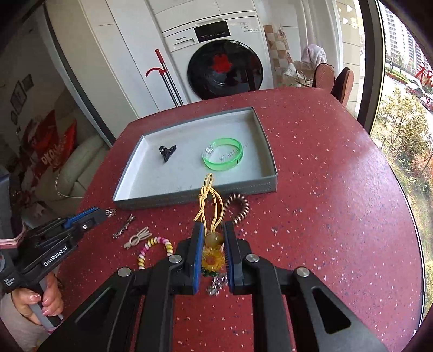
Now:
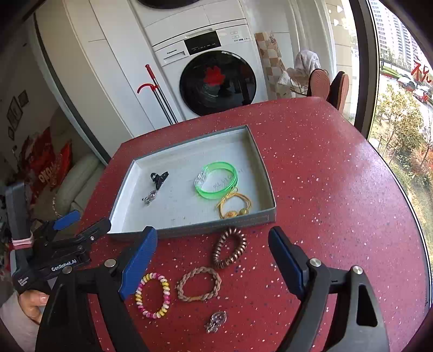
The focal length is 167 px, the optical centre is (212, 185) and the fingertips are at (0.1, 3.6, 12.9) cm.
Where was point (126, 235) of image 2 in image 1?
[133, 202]
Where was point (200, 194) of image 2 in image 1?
[207, 166]
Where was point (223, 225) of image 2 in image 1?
[227, 191]
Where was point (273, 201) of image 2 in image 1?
[274, 171]
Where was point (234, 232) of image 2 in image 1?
[238, 197]
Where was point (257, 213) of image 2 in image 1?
[259, 180]
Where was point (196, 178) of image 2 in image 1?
[204, 151]
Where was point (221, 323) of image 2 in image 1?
[223, 286]
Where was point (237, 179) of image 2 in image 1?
[242, 153]
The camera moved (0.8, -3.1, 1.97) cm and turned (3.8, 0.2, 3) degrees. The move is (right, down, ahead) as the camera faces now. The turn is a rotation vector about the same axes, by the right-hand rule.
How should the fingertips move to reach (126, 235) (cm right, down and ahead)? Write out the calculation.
Same point in image 1: (133, 202)
Lens distortion: too large to triangulate
Depth ≈ 24.6 cm
Right of the camera ≈ -14.4 cm
Down from the camera ≈ 8.6 cm
From the fingertips = (right, down, depth) - fingertips = (-14.4, 8.6, 24.6) - (0.1, 3.6, 12.9) = (-14.5, 5.0, 11.7) cm
Between the fingers? no
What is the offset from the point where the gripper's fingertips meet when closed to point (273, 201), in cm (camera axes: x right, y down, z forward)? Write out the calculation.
Same point in image 1: (274, 171)
Lens distortion: too large to triangulate
Depth ≈ 20.5 cm
Right of the camera ≈ 7.9 cm
Down from the camera ≈ 2.2 cm
From the fingertips = (right, down, depth) - fingertips = (7.9, 2.2, 20.5) - (0.1, 3.6, 12.9) = (7.8, -1.4, 7.6) cm
Between the fingers? no
